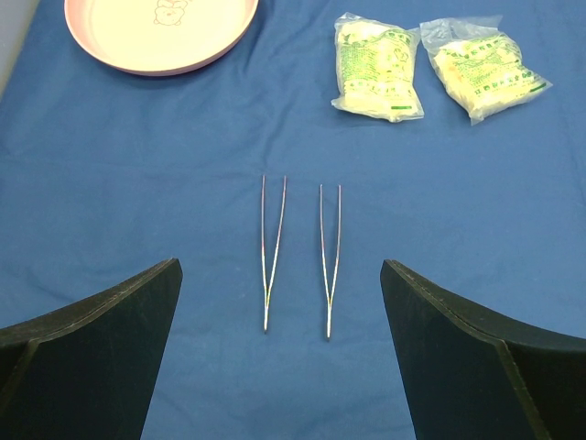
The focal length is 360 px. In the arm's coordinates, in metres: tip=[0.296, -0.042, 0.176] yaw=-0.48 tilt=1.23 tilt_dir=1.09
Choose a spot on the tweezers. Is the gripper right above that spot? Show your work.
Tweezers: pixel (267, 288)
Going straight down, the gripper lands at: (287, 312)
Gap right in the image: about -0.017 m
Gap up in the image: about 0.019 m
Image right, in the arm's axes = (cos(yaw), sin(yaw)) = (cos(-0.48), sin(-0.48)) = (0.887, -0.462)
Image up, in the arm's axes = (-sin(yaw), cos(yaw)) = (0.462, 0.887)
Move = gap right * image right + gap up * image up = -0.017 * (0.887, -0.462) + 0.019 * (0.462, 0.887) = (-0.006, 0.025) m
Goal = tip + move = (0.296, -0.042) + (-0.006, 0.025) = (0.290, -0.017) m
Distance to move = sqrt((-0.006)^2 + 0.025^2) = 0.026 m
Lined up (within 0.02 m)? 0.026 >= 0.02, so no
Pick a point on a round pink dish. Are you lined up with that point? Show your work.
Round pink dish: pixel (141, 37)
Going straight down, the gripper lands at: (287, 312)
Gap right in the image: about -0.161 m
Gap up in the image: about 0.292 m
Image right, in the arm's axes = (cos(yaw), sin(yaw)) = (cos(-0.48), sin(-0.48)) = (0.887, -0.462)
Image up, in the arm's axes = (-sin(yaw), cos(yaw)) = (0.462, 0.887)
Move = gap right * image right + gap up * image up = -0.161 * (0.887, -0.462) + 0.292 * (0.462, 0.887) = (-0.008, 0.333) m
Goal = tip + move = (0.296, -0.042) + (-0.008, 0.333) = (0.288, 0.291) m
Distance to move = sqrt((-0.008)^2 + 0.333^2) = 0.333 m
Lined up (within 0.02 m)? 0.333 >= 0.02, so no
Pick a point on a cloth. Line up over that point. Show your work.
Cloth: pixel (129, 171)
Going straight down, the gripper lands at: (287, 312)
Gap right in the image: about -0.149 m
Gap up in the image: about 0.128 m
Image right, in the arm's axes = (cos(yaw), sin(yaw)) = (cos(-0.48), sin(-0.48)) = (0.887, -0.462)
Image up, in the arm's axes = (-sin(yaw), cos(yaw)) = (0.462, 0.887)
Move = gap right * image right + gap up * image up = -0.149 * (0.887, -0.462) + 0.128 * (0.462, 0.887) = (-0.073, 0.182) m
Goal = tip + move = (0.296, -0.042) + (-0.073, 0.182) = (0.223, 0.140) m
Distance to move = sqrt((-0.073)^2 + 0.182^2) = 0.196 m
Lined up before moving (within 0.02 m)? 0.196 >= 0.02, so no
